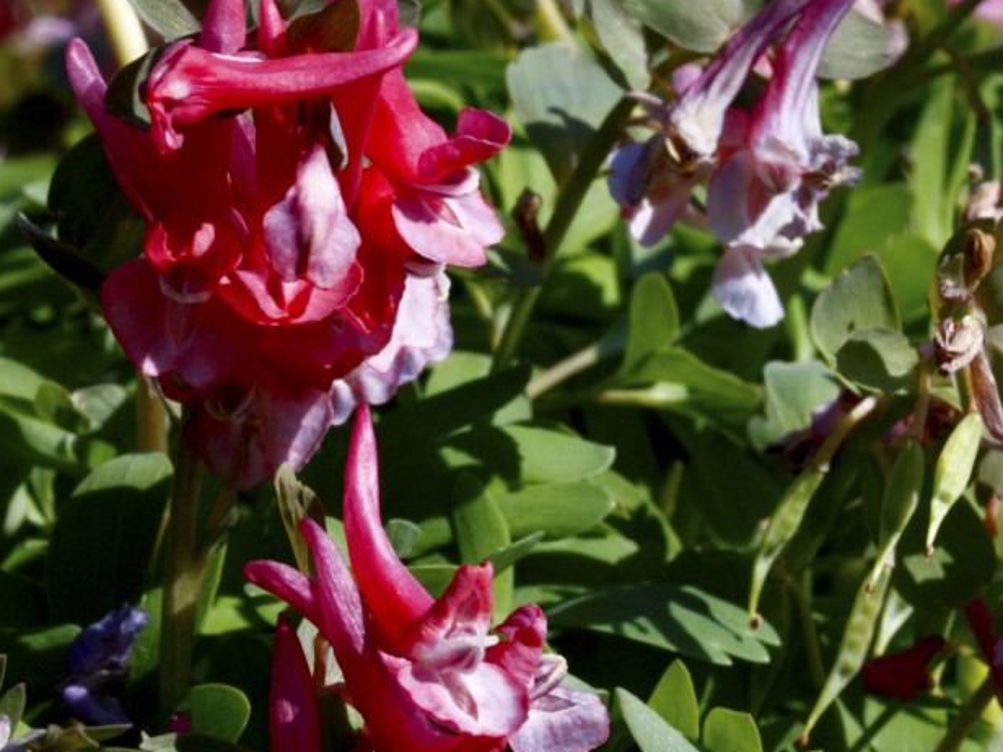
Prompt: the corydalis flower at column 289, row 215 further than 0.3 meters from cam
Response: Nope

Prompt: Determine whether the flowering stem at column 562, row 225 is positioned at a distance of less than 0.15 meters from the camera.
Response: Nope

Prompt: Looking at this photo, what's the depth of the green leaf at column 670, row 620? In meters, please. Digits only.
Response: 0.192

